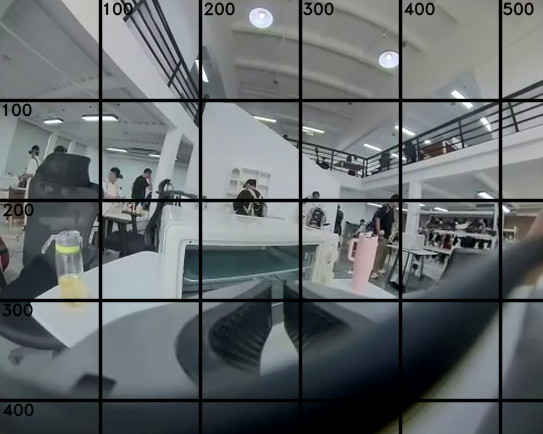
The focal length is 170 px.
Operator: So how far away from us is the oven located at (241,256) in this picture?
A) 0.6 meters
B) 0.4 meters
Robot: B) 0.4 meters
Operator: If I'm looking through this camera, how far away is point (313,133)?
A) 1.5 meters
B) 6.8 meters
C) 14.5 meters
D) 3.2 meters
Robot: B) 6.8 meters
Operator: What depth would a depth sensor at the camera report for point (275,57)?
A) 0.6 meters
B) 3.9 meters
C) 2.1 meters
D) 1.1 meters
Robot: B) 3.9 meters
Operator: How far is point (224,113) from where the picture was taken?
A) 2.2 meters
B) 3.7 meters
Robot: B) 3.7 meters
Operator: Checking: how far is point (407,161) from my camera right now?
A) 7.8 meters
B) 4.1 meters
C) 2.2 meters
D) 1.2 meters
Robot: B) 4.1 meters
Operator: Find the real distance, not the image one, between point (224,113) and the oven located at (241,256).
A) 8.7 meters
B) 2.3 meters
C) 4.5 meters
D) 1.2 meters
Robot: C) 4.5 meters
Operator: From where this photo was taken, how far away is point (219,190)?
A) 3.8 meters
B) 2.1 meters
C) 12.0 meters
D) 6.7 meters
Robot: A) 3.8 meters
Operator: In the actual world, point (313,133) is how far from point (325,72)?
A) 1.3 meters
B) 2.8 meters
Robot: B) 2.8 meters
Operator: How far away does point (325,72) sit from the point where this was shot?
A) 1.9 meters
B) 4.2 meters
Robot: B) 4.2 meters
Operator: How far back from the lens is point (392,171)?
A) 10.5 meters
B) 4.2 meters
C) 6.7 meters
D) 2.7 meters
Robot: B) 4.2 meters
